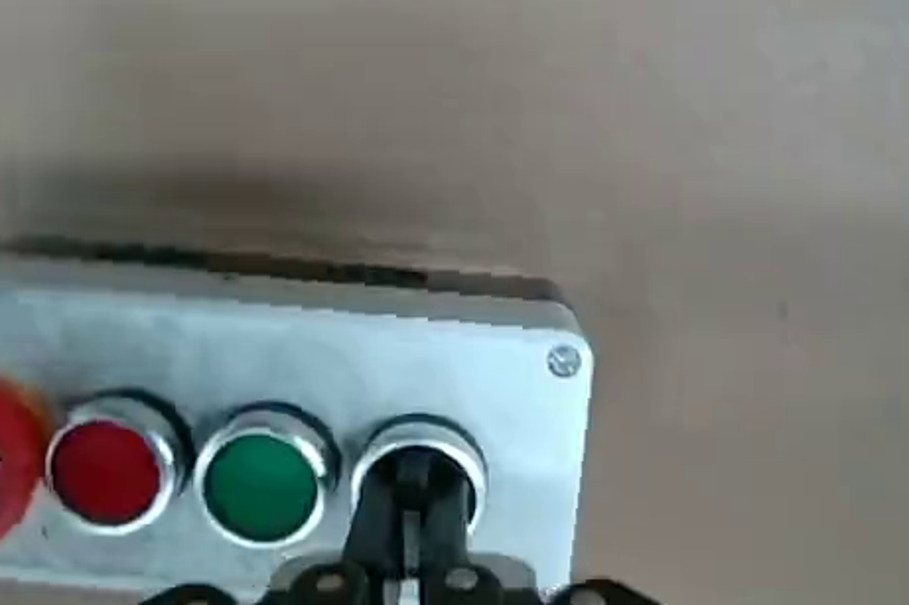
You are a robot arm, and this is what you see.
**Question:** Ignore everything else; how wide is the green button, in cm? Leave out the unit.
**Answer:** 2.3

